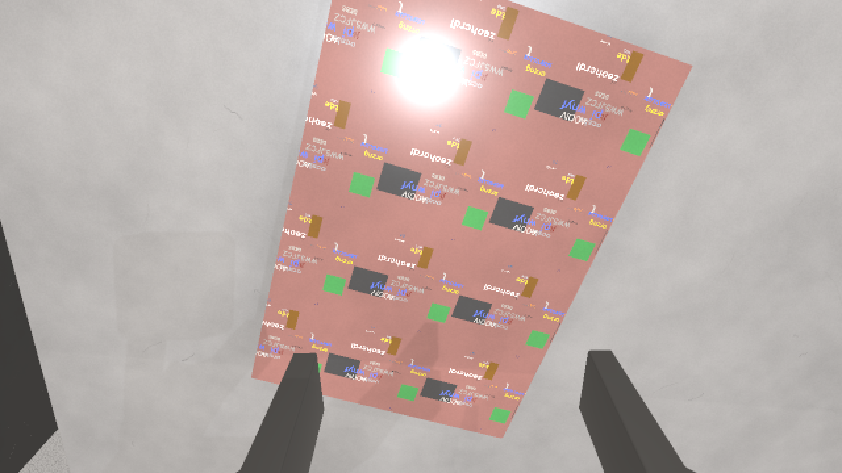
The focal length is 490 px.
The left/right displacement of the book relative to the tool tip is 6 mm right.
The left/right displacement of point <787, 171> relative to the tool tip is 174 mm right.
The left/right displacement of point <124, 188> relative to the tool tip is 159 mm left.
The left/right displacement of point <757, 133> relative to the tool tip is 153 mm right.
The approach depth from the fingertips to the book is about 100 mm.
